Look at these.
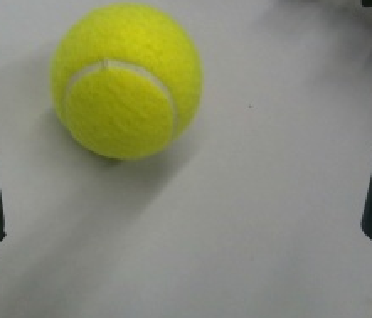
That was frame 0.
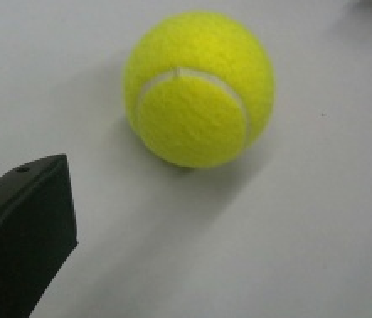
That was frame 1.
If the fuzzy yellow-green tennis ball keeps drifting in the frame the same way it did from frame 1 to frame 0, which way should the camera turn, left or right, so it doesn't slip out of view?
left
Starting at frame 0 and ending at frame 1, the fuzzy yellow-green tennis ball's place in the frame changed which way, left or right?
right
